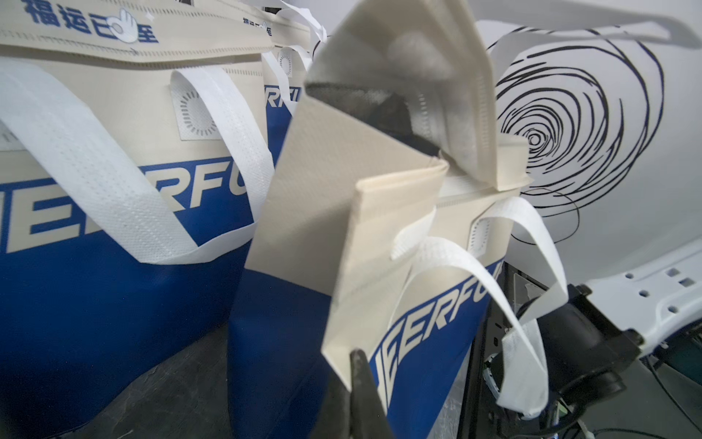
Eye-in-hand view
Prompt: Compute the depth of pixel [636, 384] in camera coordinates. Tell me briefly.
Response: Roughly 396 millimeters.

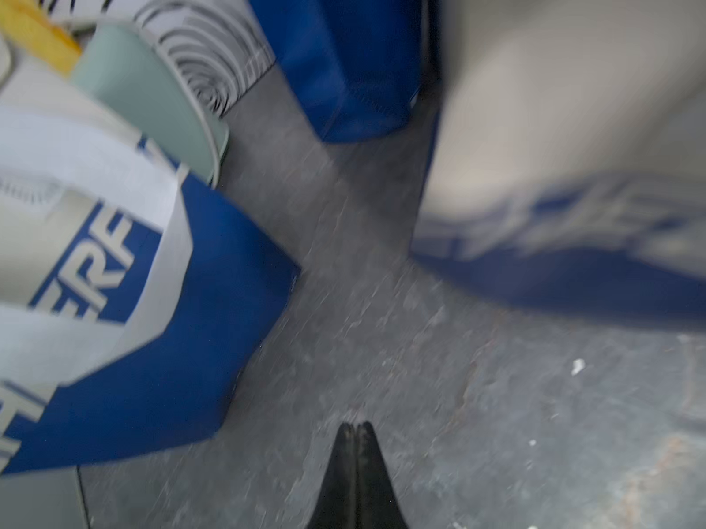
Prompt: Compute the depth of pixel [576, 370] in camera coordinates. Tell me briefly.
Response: Roughly 229 millimeters.

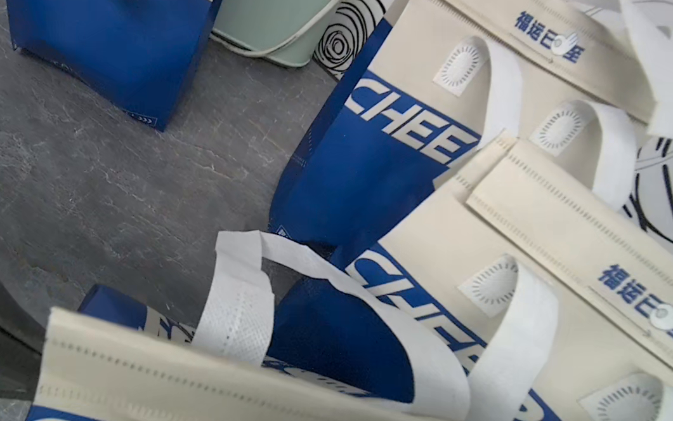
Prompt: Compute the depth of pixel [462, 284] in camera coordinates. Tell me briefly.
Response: Roughly 260 millimeters.

